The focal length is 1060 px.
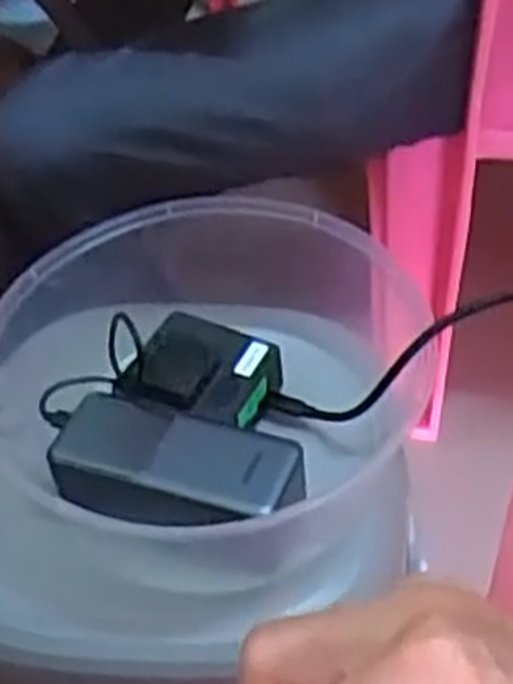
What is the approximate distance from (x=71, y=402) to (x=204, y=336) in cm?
8.6

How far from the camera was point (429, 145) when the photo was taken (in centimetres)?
80.4

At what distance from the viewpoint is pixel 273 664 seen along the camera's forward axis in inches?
10.64

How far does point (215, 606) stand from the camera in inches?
21.95

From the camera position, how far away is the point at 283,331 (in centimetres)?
67.9

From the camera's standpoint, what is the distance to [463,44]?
691 millimetres

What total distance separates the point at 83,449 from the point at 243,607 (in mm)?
118

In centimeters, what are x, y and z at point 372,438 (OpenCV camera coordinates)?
(6.9, 5.6, 62.2)

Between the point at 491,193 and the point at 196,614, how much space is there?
590 millimetres

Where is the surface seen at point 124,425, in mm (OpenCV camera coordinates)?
(-71, 45, 584)

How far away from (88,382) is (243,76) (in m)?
0.223

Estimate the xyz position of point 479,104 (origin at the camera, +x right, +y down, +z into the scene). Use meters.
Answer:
(0.162, -0.173, 0.759)

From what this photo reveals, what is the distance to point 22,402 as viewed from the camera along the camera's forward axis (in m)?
0.615

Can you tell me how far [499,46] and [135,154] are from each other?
257 millimetres

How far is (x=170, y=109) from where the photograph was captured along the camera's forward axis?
2.262ft

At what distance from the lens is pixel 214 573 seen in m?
0.561

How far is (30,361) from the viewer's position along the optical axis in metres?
0.657

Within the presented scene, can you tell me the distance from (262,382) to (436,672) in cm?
38.7
